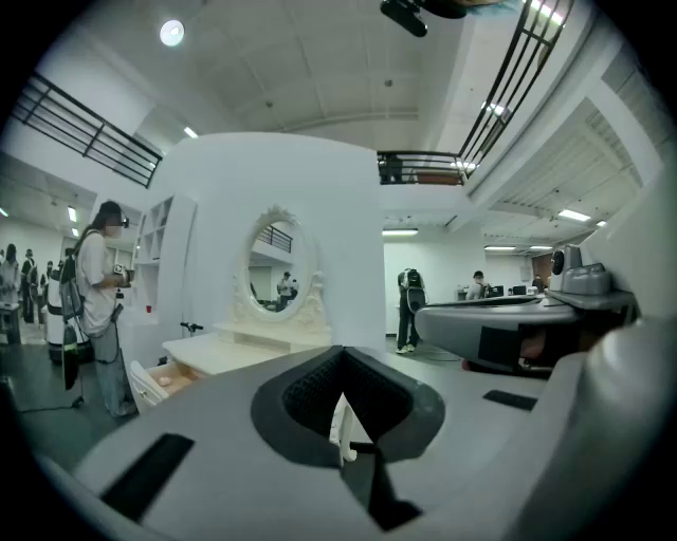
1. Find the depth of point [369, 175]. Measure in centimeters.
92.0 cm
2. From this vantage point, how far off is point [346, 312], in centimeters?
80.5 cm
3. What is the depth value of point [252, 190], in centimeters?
108.7 cm
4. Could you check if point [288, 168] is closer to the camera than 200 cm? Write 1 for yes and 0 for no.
1
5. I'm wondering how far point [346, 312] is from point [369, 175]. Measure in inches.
32.9 in
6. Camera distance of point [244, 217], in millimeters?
1061 mm
